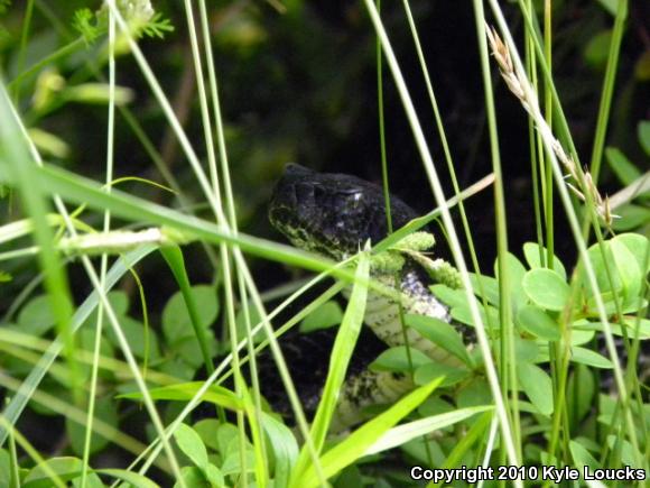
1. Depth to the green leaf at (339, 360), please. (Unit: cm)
roughly 46.0 cm
